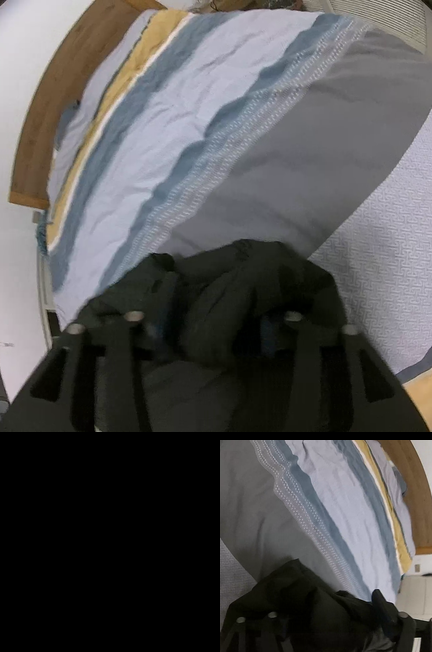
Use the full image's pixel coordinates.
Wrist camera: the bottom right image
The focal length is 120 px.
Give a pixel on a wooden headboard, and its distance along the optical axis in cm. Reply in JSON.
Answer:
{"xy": [420, 491], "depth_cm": 88.6}

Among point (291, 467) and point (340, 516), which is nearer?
point (291, 467)

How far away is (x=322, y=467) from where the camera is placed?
31.4 cm

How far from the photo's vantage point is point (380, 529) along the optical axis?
0.616 metres

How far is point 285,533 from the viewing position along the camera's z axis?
21.6 cm

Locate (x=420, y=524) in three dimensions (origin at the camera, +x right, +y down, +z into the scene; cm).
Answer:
(110.0, -29.0, 106.8)

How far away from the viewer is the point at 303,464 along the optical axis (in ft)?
0.860

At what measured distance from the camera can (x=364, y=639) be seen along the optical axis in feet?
0.269

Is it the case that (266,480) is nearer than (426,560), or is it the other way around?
(266,480)

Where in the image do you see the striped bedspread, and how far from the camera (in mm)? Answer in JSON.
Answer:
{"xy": [316, 508], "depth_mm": 280}

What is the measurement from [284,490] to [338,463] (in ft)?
0.970

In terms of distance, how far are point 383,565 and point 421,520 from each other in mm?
990

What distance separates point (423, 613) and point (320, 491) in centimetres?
168.9

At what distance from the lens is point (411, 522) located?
112.6 centimetres

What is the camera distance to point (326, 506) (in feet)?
1.015

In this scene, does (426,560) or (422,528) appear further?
(426,560)

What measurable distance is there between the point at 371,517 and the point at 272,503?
0.467m

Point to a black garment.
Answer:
(299, 597)

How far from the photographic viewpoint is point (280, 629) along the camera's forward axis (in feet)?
0.214

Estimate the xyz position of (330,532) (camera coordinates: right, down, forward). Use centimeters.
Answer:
(1.2, -3.4, 31.1)
